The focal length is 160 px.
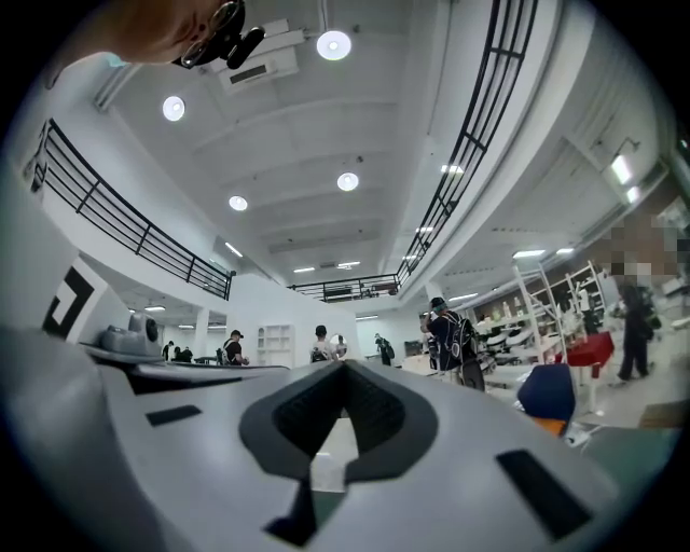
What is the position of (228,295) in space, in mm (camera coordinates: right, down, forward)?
(-3937, 555, 4611)

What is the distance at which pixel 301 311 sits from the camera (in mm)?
4184

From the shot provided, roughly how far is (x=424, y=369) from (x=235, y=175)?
21.229ft

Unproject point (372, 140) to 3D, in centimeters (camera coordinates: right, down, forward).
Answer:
(65.6, -372.5, 356.7)

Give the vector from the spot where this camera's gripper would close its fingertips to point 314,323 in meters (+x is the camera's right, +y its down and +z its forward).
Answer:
(-0.865, 1.110, 3.956)

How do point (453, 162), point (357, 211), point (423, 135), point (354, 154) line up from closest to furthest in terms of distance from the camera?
point (453, 162) → point (423, 135) → point (354, 154) → point (357, 211)

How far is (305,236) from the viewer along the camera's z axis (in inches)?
263.71

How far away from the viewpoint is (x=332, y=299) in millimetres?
6209

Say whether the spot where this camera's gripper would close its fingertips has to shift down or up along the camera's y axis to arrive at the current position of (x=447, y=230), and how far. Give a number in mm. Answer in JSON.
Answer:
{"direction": "up", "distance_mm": 836}

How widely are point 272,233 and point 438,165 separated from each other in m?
6.276

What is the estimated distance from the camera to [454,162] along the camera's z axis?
2.244 metres

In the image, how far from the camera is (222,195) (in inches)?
169.23

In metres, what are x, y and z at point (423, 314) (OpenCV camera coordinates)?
(3.105, 1.459, 6.291)

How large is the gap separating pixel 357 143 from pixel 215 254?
6857 mm

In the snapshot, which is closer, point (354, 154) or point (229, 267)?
point (354, 154)

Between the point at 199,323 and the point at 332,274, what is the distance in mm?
7095

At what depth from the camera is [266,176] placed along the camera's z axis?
4129mm

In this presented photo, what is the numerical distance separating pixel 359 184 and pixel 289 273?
243.53 inches

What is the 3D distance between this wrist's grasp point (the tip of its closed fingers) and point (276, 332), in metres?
4.515

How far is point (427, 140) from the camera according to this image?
9.156 feet

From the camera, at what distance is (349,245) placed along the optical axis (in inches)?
294.70

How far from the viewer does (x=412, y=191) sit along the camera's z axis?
165.52 inches

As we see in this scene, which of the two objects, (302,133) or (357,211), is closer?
(302,133)

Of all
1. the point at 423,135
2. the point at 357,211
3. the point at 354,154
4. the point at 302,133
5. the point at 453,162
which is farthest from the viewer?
the point at 357,211

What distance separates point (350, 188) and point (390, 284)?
3.902 meters

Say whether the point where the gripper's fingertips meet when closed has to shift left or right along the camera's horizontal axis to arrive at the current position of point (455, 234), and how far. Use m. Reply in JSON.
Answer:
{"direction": "right", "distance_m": 1.703}

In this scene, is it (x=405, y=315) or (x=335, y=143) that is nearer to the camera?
(x=335, y=143)
